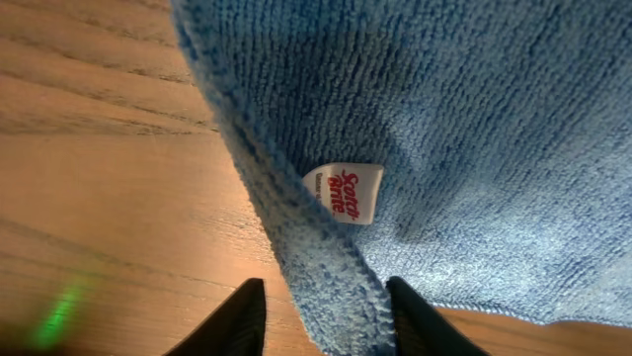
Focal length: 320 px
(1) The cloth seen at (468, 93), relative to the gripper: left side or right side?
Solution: right
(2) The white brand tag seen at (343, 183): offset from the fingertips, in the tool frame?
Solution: right by 8 millimeters, up by 32 millimeters, forward by 8 millimeters
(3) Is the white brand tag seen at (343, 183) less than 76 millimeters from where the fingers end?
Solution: yes
